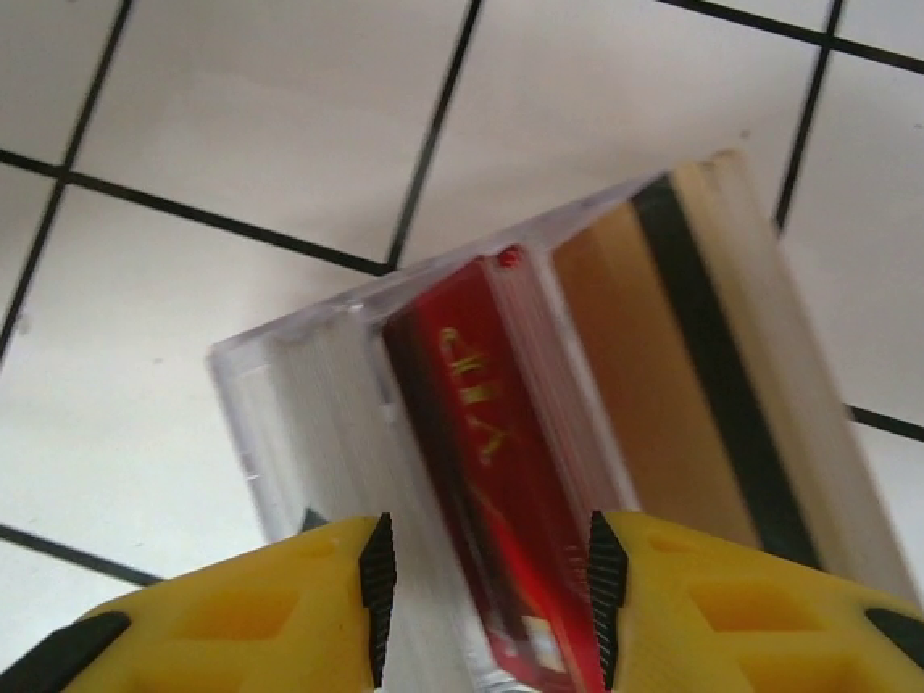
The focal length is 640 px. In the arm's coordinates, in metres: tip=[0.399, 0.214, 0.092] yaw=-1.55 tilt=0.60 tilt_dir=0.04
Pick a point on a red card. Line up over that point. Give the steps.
Red card: at (502, 468)
Going straight down, the gripper lands at: (492, 518)
Offset right in the image ~ 0.002 m
Offset up in the image ~ 0.009 m
Image right, in the arm's axes = (cos(yaw), sin(yaw)) = (cos(-1.55), sin(-1.55)) = (0.021, -1.000)
Image up, in the arm's axes = (-sin(yaw), cos(yaw)) = (1.000, 0.021)
Move = offset right * image right + offset up * image up = 0.002 * (0.021, -1.000) + 0.009 * (1.000, 0.021) = (0.009, -0.002) m
New position = tip + move = (0.399, 0.214) + (0.009, -0.002) = (0.408, 0.212) m
Distance to move = sqrt(0.009**2 + (-0.002)**2) = 0.009 m
Lined up already (within 0.02 m)? 0.009 < 0.02, so yes
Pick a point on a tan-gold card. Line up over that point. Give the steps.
Tan-gold card: at (671, 355)
Going straight down, the gripper lands at: (492, 518)
Offset right in the image ~ 0.031 m
Offset up in the image ~ 0.028 m
Image right, in the arm's axes = (cos(yaw), sin(yaw)) = (cos(-1.55), sin(-1.55)) = (0.021, -1.000)
Image up, in the arm's axes = (-sin(yaw), cos(yaw)) = (1.000, 0.021)
Move = offset right * image right + offset up * image up = 0.031 * (0.021, -1.000) + 0.028 * (1.000, 0.021) = (0.029, -0.030) m
New position = tip + move = (0.399, 0.214) + (0.029, -0.030) = (0.428, 0.184) m
Distance to move = sqrt(0.029**2 + (-0.030)**2) = 0.042 m
Lined up already (within 0.02 m)? 0.042 >= 0.02, so no
